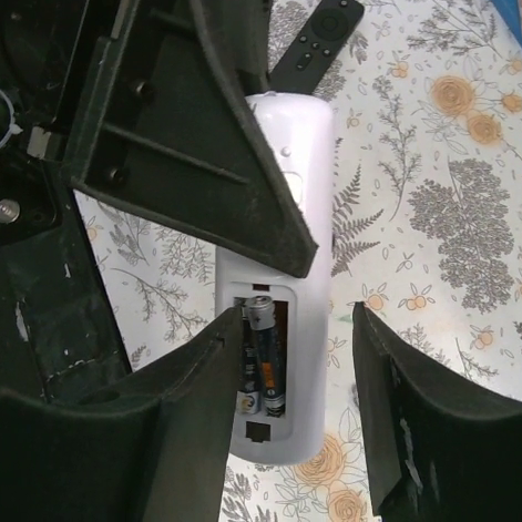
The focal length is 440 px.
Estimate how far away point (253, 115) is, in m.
0.144
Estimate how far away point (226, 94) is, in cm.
13.6
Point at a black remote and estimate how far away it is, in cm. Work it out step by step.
Position in the image: (299, 70)
Edge pixels: (298, 35), (334, 58)
Apparent size = sqrt((334 - 298)^2 + (58 - 35)^2) = 43 px
True size ≈ 3.7 cm
Distance from the camera = focal length * true size / apparent size = 440 * 3.7 / 43 = 37.9 cm
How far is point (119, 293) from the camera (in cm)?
34.3
